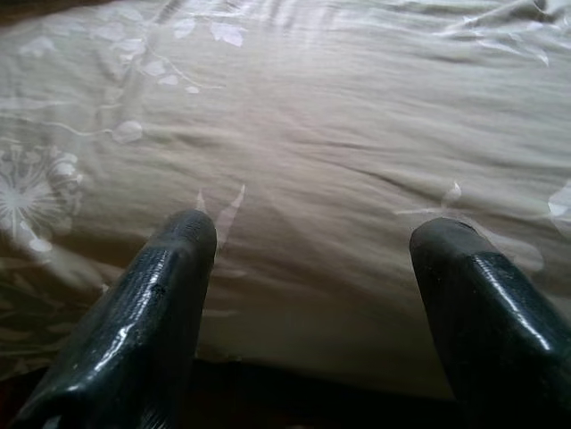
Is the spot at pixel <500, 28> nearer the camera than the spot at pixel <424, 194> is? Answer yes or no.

No

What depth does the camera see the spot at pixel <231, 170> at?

247 millimetres

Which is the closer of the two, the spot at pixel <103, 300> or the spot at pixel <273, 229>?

The spot at pixel <103, 300>

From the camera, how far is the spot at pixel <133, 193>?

238 millimetres

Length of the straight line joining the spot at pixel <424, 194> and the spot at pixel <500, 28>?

247 millimetres

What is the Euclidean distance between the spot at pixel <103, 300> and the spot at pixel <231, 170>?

190 millimetres

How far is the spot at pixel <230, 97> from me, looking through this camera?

287 millimetres

